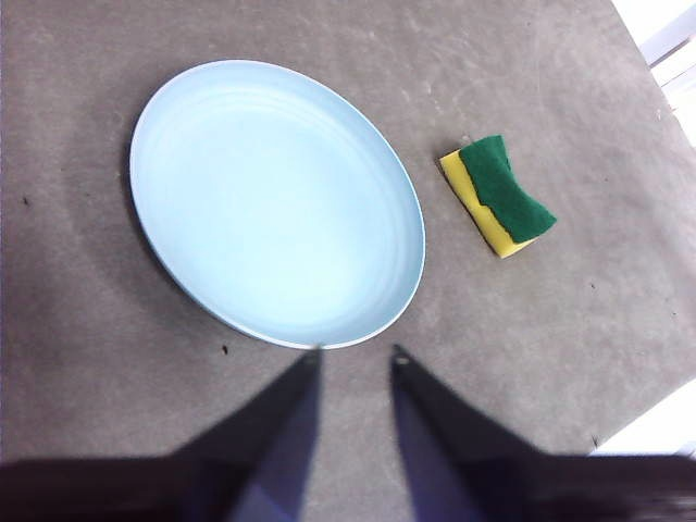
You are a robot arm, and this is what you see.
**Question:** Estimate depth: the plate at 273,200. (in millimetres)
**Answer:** About 329 millimetres.

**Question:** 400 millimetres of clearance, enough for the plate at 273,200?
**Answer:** Yep.

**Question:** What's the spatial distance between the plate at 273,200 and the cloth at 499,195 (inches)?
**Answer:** About 8.3 inches.

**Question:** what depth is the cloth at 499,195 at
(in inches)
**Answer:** About 17.1 inches.

